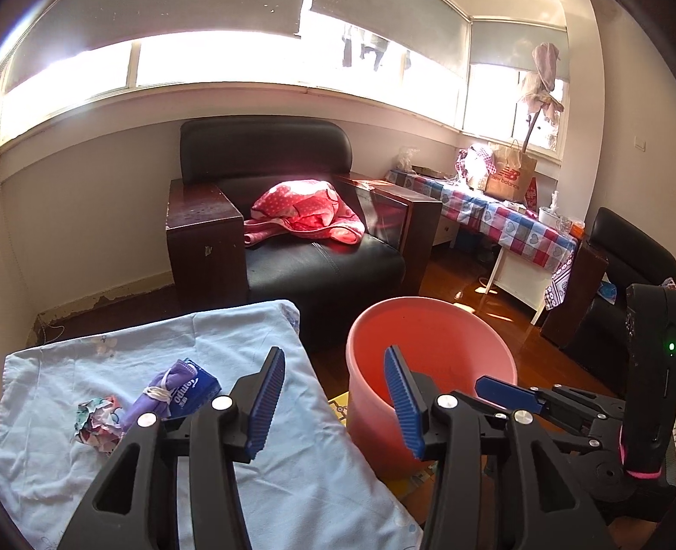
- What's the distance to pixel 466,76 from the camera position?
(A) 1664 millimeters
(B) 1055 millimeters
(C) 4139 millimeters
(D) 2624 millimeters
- (A)
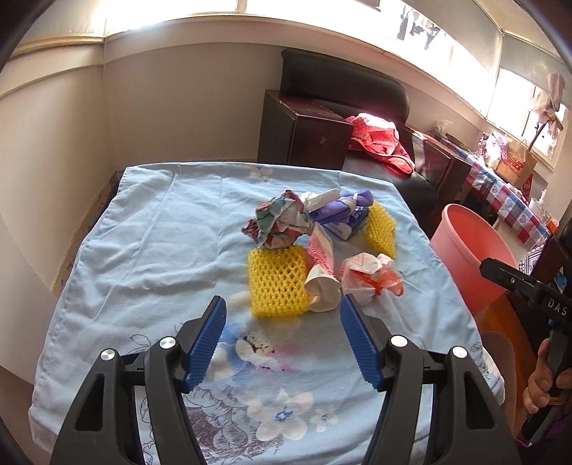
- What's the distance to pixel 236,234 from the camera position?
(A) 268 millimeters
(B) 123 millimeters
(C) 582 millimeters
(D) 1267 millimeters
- (A)
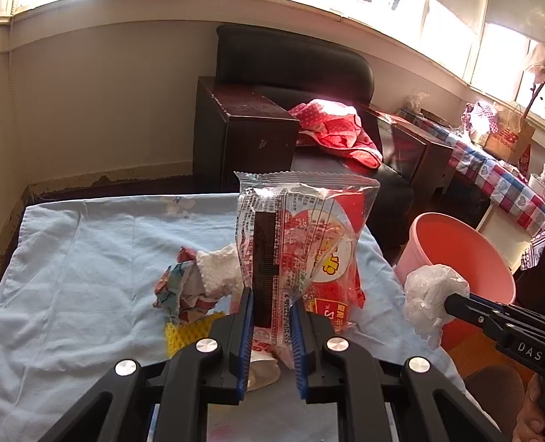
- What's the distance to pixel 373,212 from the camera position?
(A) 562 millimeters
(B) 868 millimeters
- (B)
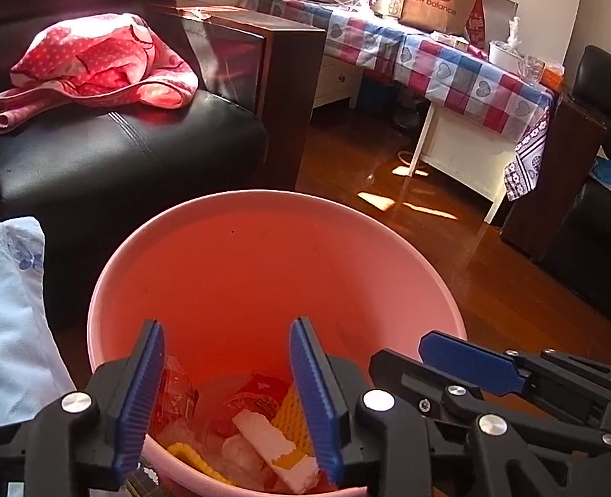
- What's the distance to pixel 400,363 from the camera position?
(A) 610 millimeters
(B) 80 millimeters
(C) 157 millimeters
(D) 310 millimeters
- (C)
